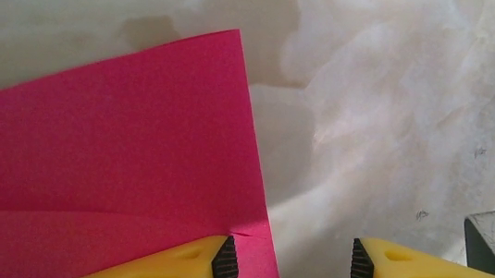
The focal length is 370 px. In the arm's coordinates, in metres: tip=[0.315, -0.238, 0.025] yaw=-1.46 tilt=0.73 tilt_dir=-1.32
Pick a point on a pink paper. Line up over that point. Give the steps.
Pink paper: pixel (130, 146)
Going straight down, the gripper lands at: (270, 236)
Offset right in the picture ≈ -0.032 m
Offset up in the picture ≈ 0.037 m
Picture right, in the arm's axes = (cos(yaw), sin(yaw)) = (cos(-1.46), sin(-1.46)) = (0.111, -0.994)
Picture up, in the arm's axes = (-sin(yaw), cos(yaw)) = (0.994, 0.111)
Move = offset right × picture right + offset up × picture up = -0.032 × (0.111, -0.994) + 0.037 × (0.994, 0.111) = (0.033, 0.036) m
Goal = tip + move = (0.315, -0.238) + (0.033, 0.036) = (0.348, -0.202) m
Length of the move = √(0.033² + 0.036²) = 0.049 m
Lined up before moving (within 0.02 m)? 0.049 ≥ 0.02, so no
